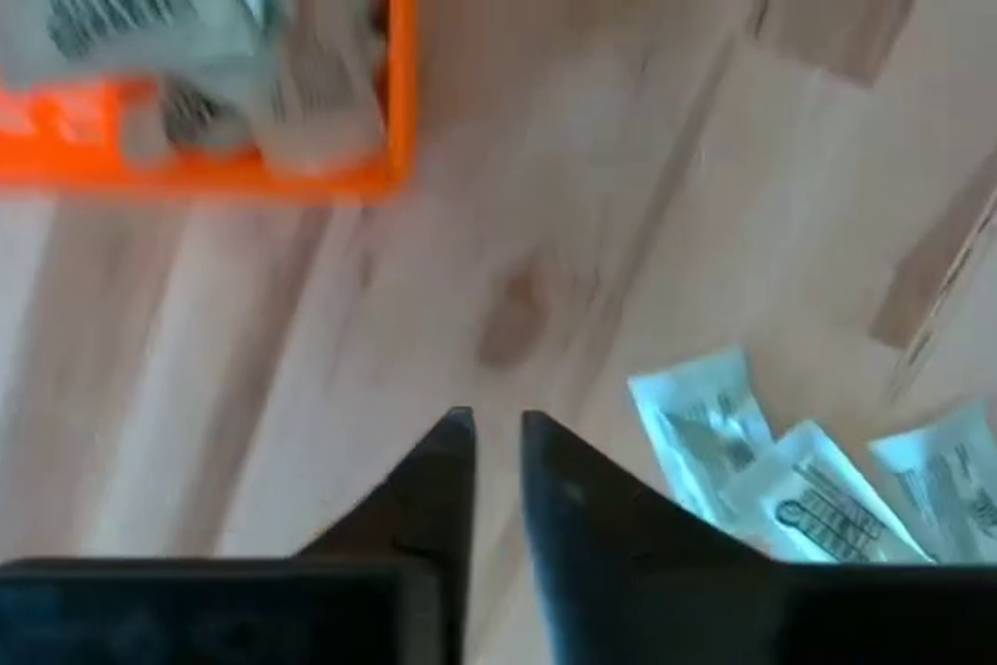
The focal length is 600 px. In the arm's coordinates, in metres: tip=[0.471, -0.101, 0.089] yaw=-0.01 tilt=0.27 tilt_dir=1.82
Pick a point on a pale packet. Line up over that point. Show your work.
Pale packet: at (804, 497)
Going straight down, the gripper lands at: (500, 377)
Error right in the image ≈ 0.094 m
Error up in the image ≈ -0.036 m
Image right, in the arm's axes = (cos(yaw), sin(yaw)) = (cos(-0.01), sin(-0.01)) = (1.000, -0.010)
Image up, in the arm's axes = (-sin(yaw), cos(yaw)) = (0.010, 1.000)
Move = error right * image right + error up * image up = 0.094 * (1.000, -0.010) + (-0.036) * (0.010, 1.000) = (0.094, -0.037) m
Goal = tip + move = (0.471, -0.101) + (0.094, -0.037) = (0.565, -0.138) m
Length of the move = sqrt(0.094^2 + (-0.037)^2) = 0.101 m
Lined up already (within 0.02 m)? 0.101 >= 0.02, so no
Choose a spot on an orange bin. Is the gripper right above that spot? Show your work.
Orange bin: at (15, 148)
Going straight down, the gripper lands at: (500, 377)
Error right in the image ≈ -0.122 m
Error up in the image ≈ 0.064 m
Image right, in the arm's axes = (cos(yaw), sin(yaw)) = (cos(-0.01), sin(-0.01)) = (1.000, -0.010)
Image up, in the arm's axes = (-sin(yaw), cos(yaw)) = (0.010, 1.000)
Move = error right * image right + error up * image up = -0.122 * (1.000, -0.010) + 0.064 * (0.010, 1.000) = (-0.121, 0.065) m
Goal = tip + move = (0.471, -0.101) + (-0.121, 0.065) = (0.350, -0.036) m
Length of the move = sqrt((-0.121)^2 + 0.065^2) = 0.137 m
Lined up (within 0.02 m)? 0.137 >= 0.02, so no
